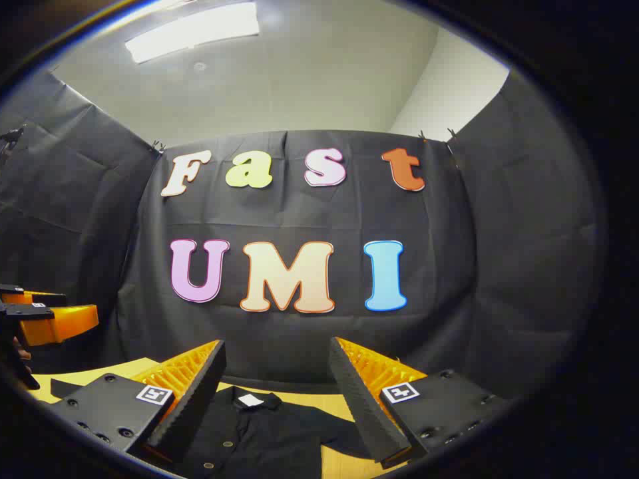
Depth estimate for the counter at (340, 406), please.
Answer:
0.465 meters
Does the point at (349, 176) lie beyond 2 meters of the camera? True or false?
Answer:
False
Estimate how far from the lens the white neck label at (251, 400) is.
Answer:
0.437 meters
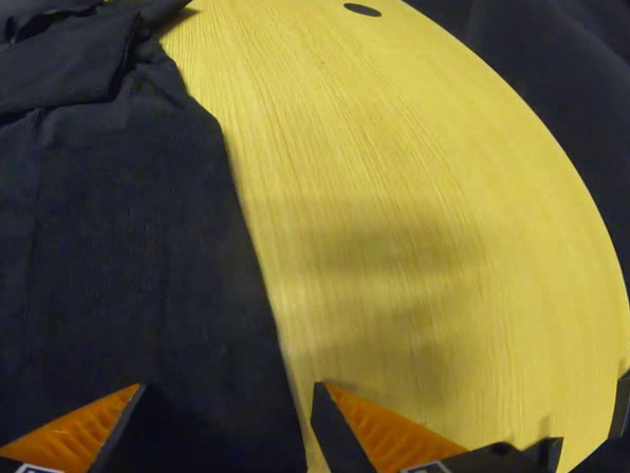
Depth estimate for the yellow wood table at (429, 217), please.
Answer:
0.175 meters
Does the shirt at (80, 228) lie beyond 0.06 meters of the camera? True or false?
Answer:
True
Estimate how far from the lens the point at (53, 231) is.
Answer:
0.125 meters
